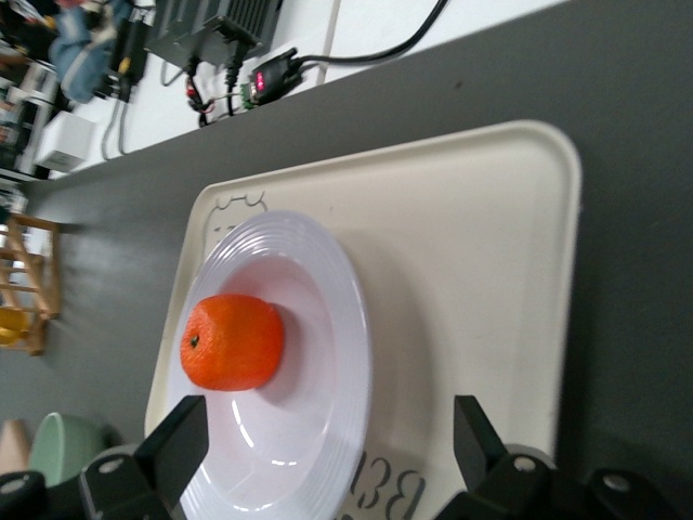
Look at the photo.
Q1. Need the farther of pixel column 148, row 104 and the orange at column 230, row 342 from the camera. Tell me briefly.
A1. It would be pixel column 148, row 104.

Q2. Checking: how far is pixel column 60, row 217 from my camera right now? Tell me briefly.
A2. Pixel column 60, row 217 sits about 94 centimetres away.

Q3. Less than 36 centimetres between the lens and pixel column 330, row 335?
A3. yes

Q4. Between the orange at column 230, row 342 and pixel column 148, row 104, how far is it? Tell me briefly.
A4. I'd say 57 centimetres.

